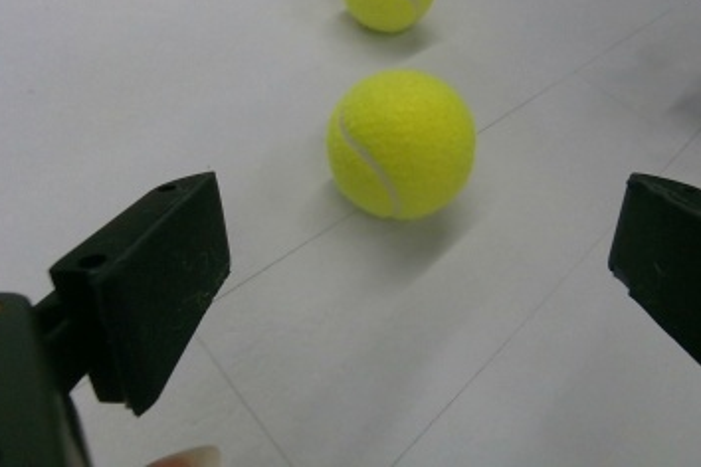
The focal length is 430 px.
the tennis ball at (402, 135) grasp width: 61 millimeters
